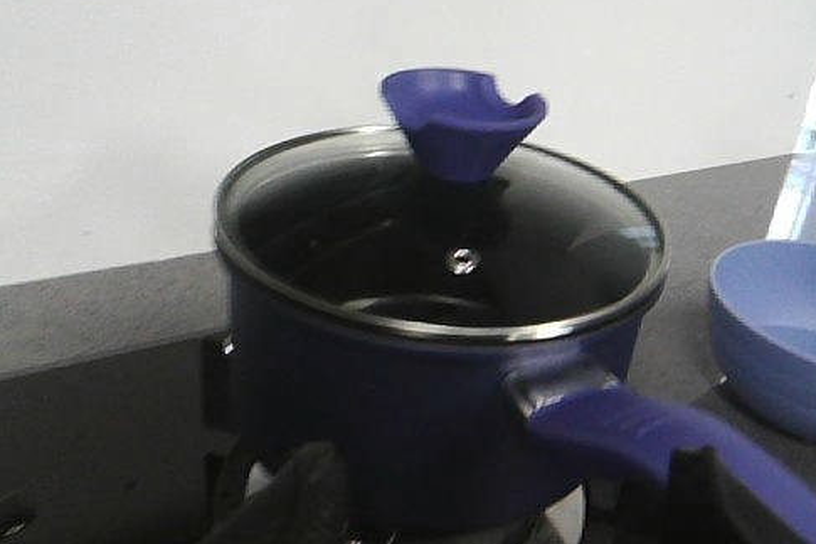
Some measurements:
[request] As seen in this image, should the gripper go up or down to move toward the blue knob at x=463, y=125?
[reply] Up
[request] Quick check: is the end effector to the left of the blue knob at x=463, y=125?
[reply] No
[request] With the blue knob at x=463, y=125 as the fixed target, is the pot at x=411, y=421 moved down or up in the image?
[reply] Up
